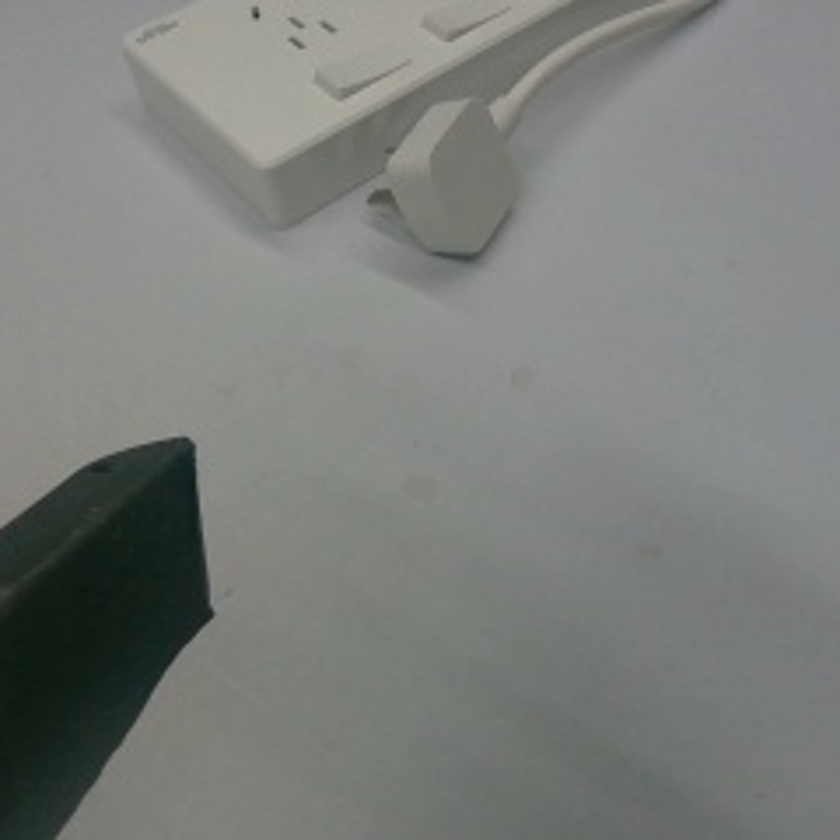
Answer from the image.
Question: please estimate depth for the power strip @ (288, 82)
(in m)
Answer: Its depth is about 0.237 m.

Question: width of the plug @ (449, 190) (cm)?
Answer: Close to 3.8 cm.

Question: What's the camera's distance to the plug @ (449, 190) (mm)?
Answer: Roughly 212 mm from the viewpoint.

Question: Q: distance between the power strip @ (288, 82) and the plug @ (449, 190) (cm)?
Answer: approx 7.1 cm

